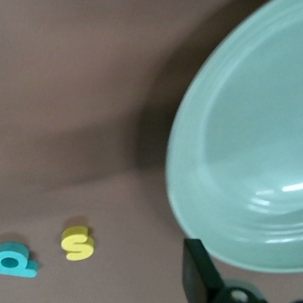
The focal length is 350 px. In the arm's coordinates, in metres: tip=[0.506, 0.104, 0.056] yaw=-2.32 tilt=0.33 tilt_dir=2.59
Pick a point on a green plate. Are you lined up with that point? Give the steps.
Green plate: pixel (288, 128)
Spot straight below the gripper: (85, 175)
Offset right in the picture ~ 0.123 m
Offset up in the picture ~ 0.029 m
Picture right, in the arm's axes = (cos(yaw), sin(yaw)) = (cos(-2.32), sin(-2.32)) = (-0.681, -0.732)
Picture up, in the arm's axes = (-sin(yaw), cos(yaw)) = (0.732, -0.681)
Move = offset right * picture right + offset up * picture up = 0.123 * (-0.681, -0.732) + 0.029 * (0.732, -0.681) = (-0.063, -0.110) m
Target = tip + move = (0.506, 0.104) + (-0.063, -0.110) = (0.443, -0.006) m
Length of the move = sqrt((-0.063)**2 + (-0.110)**2) = 0.127 m
Lined up (within 0.02 m)? 0.127 >= 0.02, so no
